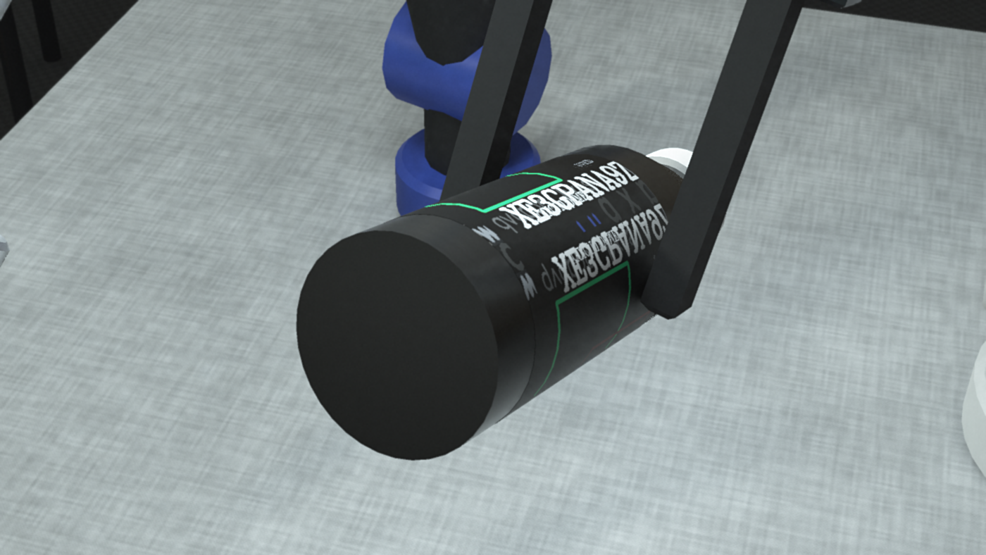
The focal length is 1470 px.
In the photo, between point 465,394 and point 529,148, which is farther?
point 529,148

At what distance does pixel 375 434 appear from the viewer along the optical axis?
0.958 ft

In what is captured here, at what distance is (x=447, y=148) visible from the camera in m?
0.79

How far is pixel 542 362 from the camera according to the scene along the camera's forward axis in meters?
0.29

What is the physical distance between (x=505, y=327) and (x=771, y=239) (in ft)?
1.83

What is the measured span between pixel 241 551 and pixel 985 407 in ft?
1.11

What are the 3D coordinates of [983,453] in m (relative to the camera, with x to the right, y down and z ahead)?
(0.223, 0.080, 0.666)

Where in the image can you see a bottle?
[484,297]

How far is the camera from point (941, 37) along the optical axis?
3.255 feet

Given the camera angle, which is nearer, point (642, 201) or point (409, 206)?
point (642, 201)

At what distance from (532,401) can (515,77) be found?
1.269 ft

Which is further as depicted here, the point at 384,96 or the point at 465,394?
the point at 384,96

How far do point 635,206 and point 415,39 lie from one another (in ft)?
1.44

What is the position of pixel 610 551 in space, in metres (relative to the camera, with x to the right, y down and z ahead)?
(0.051, 0.119, 0.636)

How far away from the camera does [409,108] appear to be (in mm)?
915

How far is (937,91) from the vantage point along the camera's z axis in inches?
36.92

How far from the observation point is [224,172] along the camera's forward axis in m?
0.86

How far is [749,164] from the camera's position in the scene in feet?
2.86
